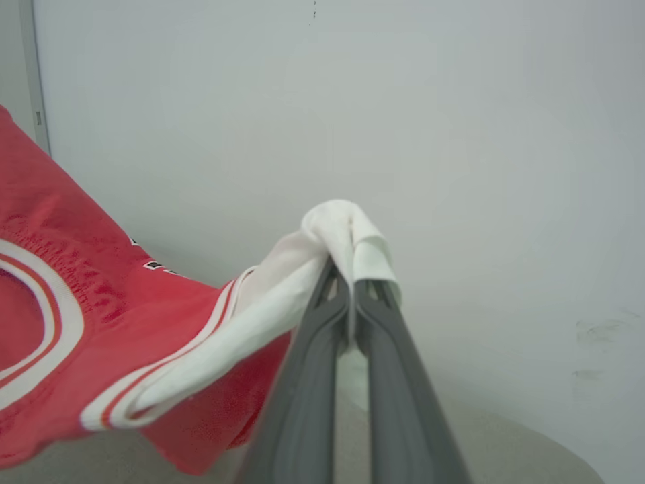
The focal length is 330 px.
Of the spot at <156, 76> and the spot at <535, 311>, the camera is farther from the spot at <156, 76>.
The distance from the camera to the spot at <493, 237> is 55.6 centimeters.
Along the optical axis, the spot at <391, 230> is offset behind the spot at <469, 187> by 8.7 centimeters.
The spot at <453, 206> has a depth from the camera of 56.9 centimeters.
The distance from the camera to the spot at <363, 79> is 56.7 centimeters.
